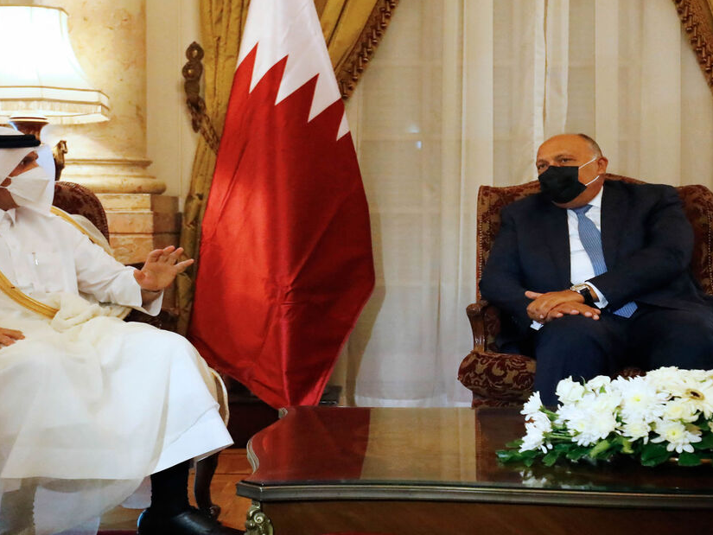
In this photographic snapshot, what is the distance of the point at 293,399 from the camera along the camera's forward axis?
380 centimetres

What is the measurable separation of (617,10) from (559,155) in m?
1.17

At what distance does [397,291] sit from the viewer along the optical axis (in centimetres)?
428

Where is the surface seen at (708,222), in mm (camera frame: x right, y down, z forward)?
(1215, -155, 3366)

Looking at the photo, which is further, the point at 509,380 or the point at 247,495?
the point at 509,380

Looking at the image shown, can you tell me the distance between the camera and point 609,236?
3.23 m

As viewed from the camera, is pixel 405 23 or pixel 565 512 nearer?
pixel 565 512

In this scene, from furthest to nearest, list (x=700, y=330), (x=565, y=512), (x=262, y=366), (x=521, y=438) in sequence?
1. (x=262, y=366)
2. (x=700, y=330)
3. (x=521, y=438)
4. (x=565, y=512)

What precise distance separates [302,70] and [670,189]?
1487 millimetres

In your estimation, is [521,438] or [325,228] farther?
[325,228]

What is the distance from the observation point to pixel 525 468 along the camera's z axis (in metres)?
1.76

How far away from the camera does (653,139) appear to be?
4.10 m

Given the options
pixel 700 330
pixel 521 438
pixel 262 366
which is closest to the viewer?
pixel 521 438

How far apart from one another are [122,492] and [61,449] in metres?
0.18

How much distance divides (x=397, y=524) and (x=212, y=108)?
2841mm

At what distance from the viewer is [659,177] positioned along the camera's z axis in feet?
13.5

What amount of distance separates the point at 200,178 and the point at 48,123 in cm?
76

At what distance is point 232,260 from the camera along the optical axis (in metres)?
3.89

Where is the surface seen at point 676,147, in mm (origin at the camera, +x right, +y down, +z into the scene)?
(1334, -501, 4071)

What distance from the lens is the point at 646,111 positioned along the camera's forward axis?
4.10 m

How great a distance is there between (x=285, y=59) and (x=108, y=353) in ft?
5.67

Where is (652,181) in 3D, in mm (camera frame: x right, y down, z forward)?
(1251, -361, 4120)

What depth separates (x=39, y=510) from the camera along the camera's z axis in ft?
7.70
